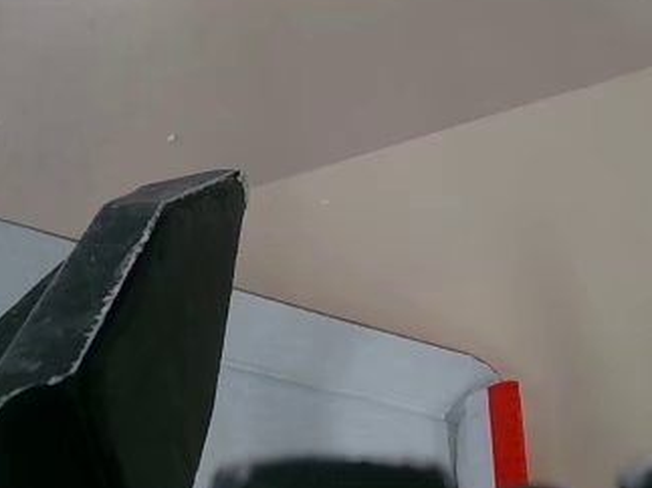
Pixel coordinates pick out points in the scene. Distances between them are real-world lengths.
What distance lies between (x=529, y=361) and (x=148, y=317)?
178 mm

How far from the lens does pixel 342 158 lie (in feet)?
1.037

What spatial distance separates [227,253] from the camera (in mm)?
101

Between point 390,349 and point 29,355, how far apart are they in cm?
17.6

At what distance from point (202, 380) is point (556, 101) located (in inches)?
10.09

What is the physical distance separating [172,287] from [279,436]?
0.483ft

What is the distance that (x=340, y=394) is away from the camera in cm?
22.5

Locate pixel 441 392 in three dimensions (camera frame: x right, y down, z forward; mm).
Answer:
(33, 41, 226)

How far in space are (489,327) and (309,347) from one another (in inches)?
2.15

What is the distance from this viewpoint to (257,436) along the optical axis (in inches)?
8.49

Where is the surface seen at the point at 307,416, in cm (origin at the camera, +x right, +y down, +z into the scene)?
(-0.4, 4.6, 22.1)

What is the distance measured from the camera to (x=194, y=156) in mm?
344

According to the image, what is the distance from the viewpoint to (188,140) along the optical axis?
35.4 centimetres

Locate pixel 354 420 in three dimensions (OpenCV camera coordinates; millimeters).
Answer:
(8, 47, 221)

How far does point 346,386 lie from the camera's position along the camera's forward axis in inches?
8.93

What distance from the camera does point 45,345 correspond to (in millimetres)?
64

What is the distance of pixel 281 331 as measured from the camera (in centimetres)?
23.2
